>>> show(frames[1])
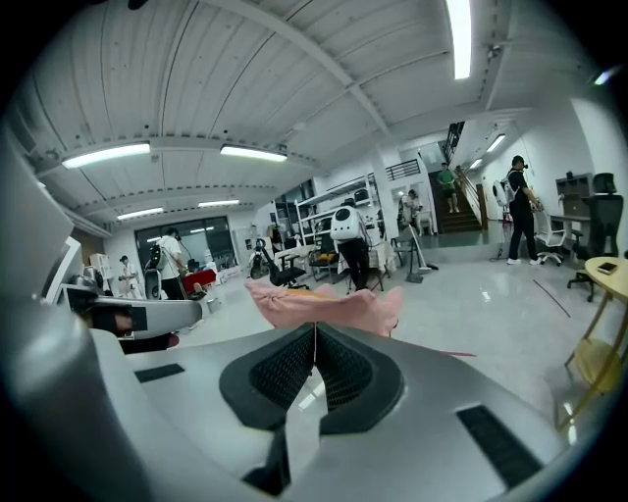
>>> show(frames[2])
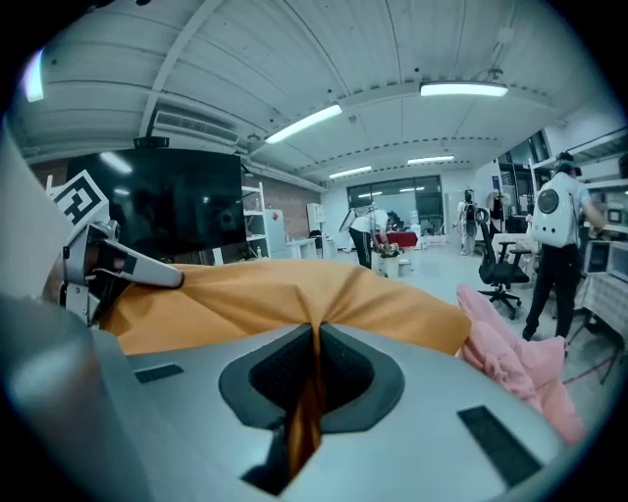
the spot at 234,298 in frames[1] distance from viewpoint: 2.97 meters
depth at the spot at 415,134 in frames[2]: 2.29 meters
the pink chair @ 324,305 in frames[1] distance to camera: 0.37 meters
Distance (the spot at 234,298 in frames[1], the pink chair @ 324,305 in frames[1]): 3.30 meters
